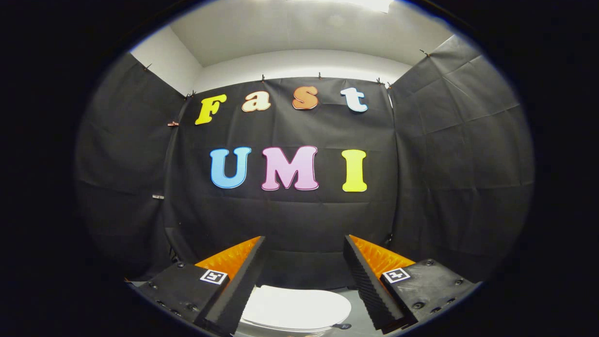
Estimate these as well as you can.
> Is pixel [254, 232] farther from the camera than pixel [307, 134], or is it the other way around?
Farther: pixel [307, 134]
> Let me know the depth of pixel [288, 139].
About 39.4 in.
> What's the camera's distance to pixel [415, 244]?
Approximately 25.2 in.
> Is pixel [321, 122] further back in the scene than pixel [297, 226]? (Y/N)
Y
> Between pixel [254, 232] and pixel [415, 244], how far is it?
It's about 38.6 in.
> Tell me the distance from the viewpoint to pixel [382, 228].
It's roughly 32.9 in from the lens.
